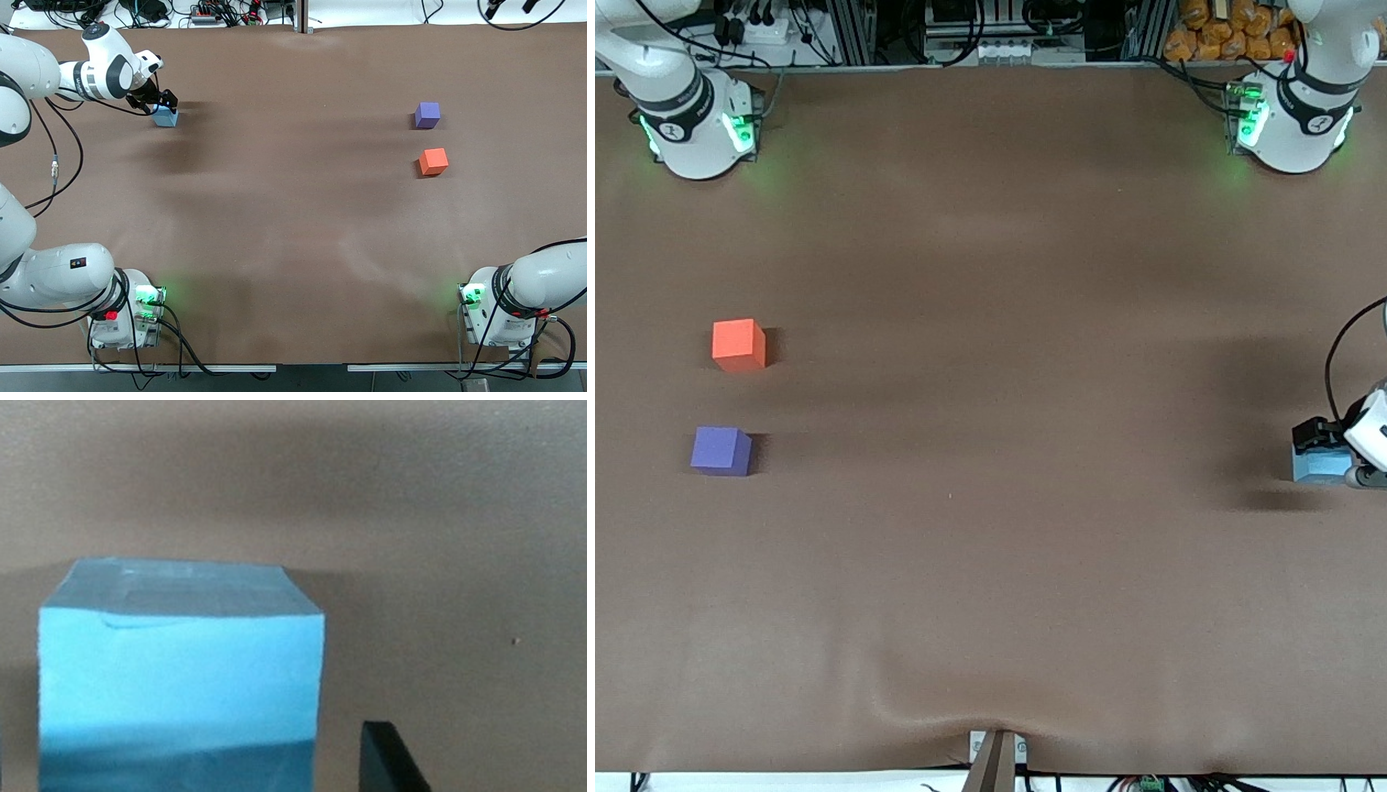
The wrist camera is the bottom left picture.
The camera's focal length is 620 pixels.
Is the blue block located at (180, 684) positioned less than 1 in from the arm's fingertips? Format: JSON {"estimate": false}
